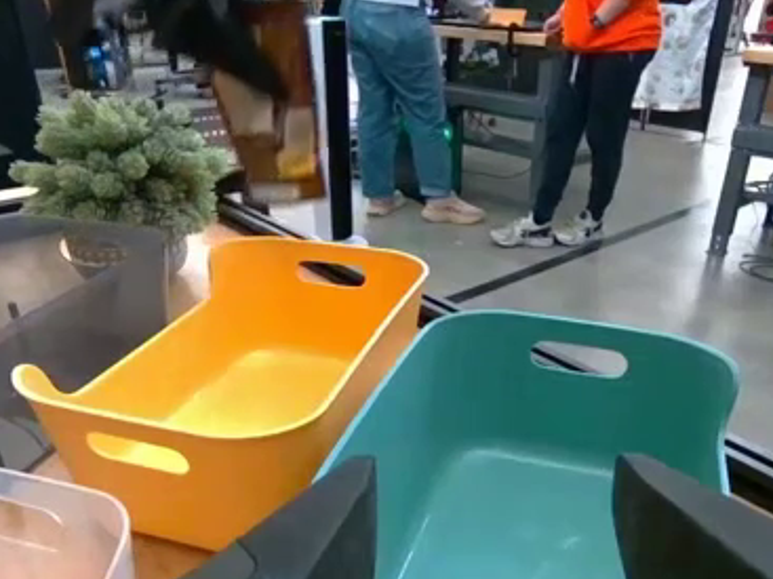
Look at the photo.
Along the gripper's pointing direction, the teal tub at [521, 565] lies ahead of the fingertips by 0.167 meters.
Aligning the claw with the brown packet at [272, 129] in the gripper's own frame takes 0.110 meters left and 0.049 meters up.
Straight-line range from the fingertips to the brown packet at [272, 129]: 0.374 meters.
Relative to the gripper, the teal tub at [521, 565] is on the right.
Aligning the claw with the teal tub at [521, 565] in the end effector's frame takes 0.030 meters right and 0.137 meters down.
